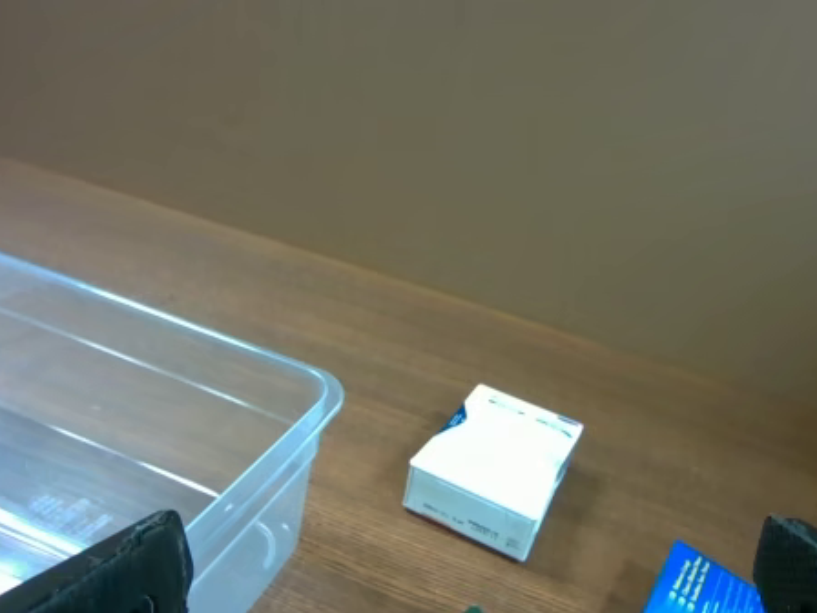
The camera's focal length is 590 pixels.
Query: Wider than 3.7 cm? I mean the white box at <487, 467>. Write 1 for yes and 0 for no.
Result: 1
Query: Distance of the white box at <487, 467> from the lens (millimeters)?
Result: About 346 mm.
